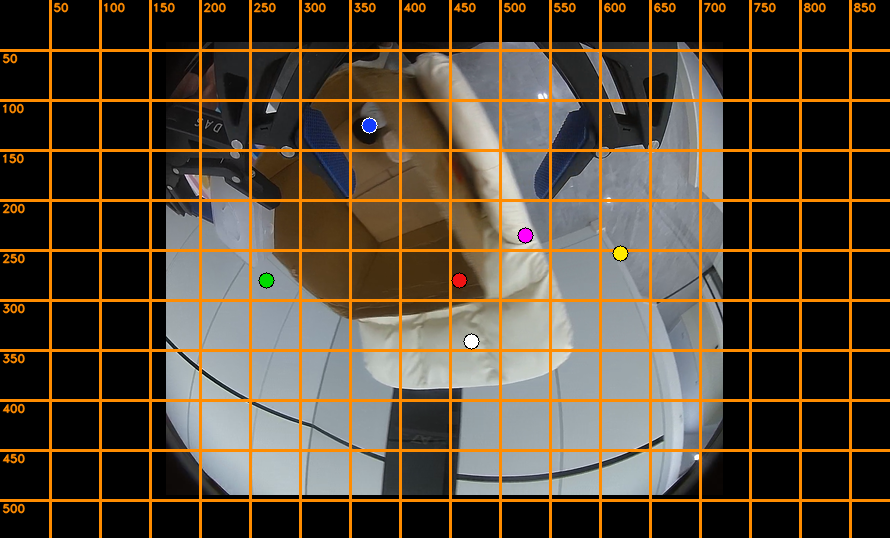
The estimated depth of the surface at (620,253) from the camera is 99.9 cm.
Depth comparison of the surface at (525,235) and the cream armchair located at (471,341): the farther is the cream armchair located at (471,341).
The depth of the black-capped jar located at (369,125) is 29.2 cm.
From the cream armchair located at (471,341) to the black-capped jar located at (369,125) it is 45.2 cm.
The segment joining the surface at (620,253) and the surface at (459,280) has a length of 125.7 cm.
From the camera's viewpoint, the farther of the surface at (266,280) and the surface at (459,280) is the surface at (266,280).
